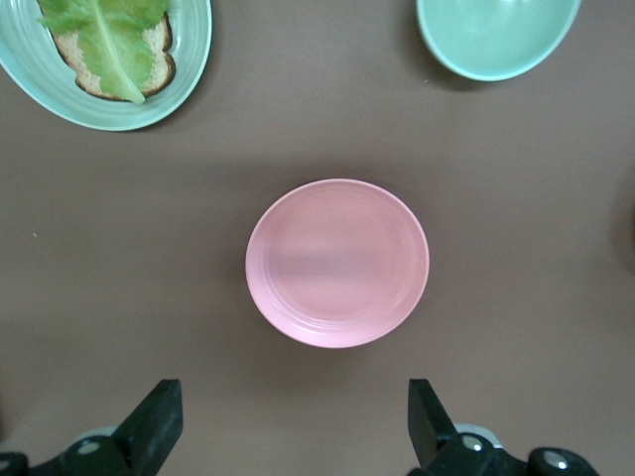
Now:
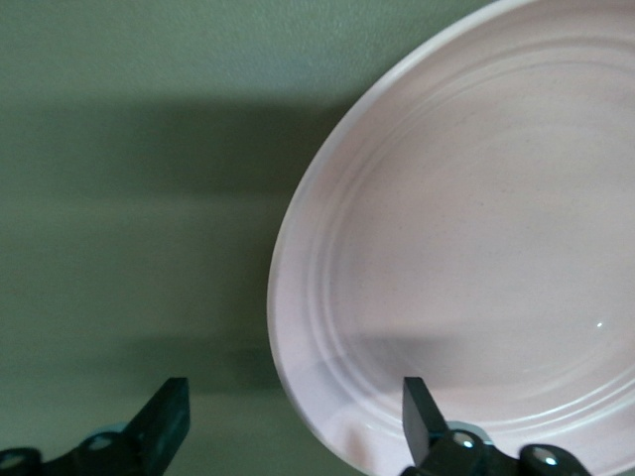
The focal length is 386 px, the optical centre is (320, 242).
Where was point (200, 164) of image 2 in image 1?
[228, 218]
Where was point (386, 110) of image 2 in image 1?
[285, 205]
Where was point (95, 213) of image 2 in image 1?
[194, 232]
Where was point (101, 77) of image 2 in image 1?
[202, 193]
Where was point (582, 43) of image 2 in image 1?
[340, 189]
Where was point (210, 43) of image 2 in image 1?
[234, 185]
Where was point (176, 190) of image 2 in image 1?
[220, 226]
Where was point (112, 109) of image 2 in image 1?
[204, 202]
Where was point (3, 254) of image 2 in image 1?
[163, 243]
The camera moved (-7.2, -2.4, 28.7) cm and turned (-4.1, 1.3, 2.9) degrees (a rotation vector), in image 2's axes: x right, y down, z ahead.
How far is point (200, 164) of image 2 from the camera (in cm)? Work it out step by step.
Same point in image 1: (228, 218)
Lens distortion: small
Without the rotation = (228, 218) rotated by (4.1, -1.3, -2.9) degrees = (216, 195)
Disparity in y = 195 − 164 = 31 px
Pixels from centre = 195 − 242 = -47 px
Depth = (focal length × move down − pixels from centre × move ahead) ÷ disparity = (386 × (-2.4) − (-47) × 28.7) ÷ 31 = (-926.4 − (-1348.9)) ÷ 31 = 422.5 ÷ 31 = 13.6 cm
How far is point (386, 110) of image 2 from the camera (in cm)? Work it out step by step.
Same point in image 1: (285, 205)
Lens distortion: small
Without the rotation = (285, 205) rotated by (4.1, -1.3, -2.9) degrees = (273, 179)
Disparity in x = 273 − 386 = -113 px
Pixels from centre = 273 − 320 = -47 px
Depth = (focal length × move right − pixels from centre × move ahead) ÷ disparity = (386 × (-7.2) − (-47) × 28.7) ÷ (-113) = (-2779.2 − (-1348.9)) ÷ (-113) = -1430.3 ÷ (-113) = 12.7 cm
